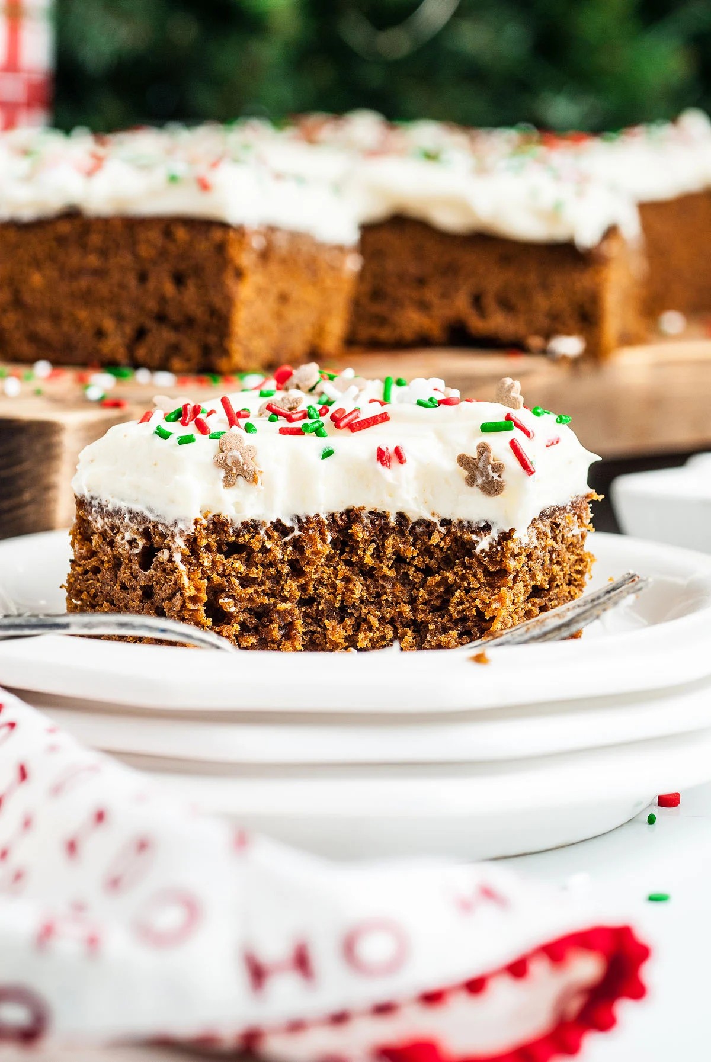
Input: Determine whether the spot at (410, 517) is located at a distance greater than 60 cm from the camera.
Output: no
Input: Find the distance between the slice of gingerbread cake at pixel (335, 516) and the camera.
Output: I'd estimate 29.0 cm.
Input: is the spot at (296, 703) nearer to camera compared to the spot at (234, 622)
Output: yes
